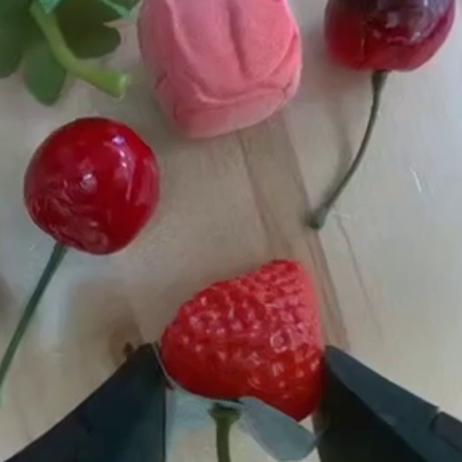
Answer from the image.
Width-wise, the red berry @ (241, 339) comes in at 0.027 metres.
